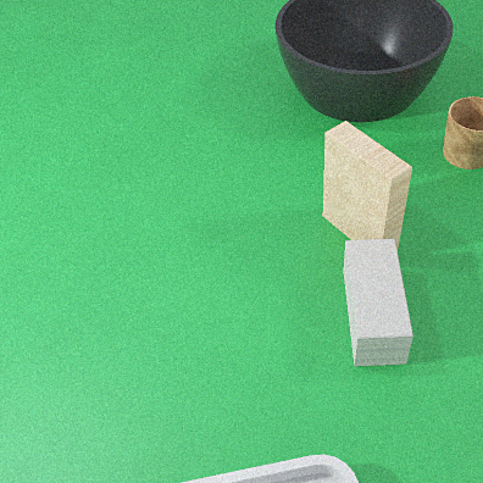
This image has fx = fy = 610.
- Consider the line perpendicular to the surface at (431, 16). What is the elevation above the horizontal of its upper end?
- ~9 deg
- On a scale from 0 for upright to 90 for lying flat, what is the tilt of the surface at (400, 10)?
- ~14 deg
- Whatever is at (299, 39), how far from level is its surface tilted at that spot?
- ~70 deg
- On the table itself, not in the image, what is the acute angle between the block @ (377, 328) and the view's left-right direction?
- ~89 deg
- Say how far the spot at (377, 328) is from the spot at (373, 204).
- ~9cm
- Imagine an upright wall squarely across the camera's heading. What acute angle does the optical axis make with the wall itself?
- ~42 deg
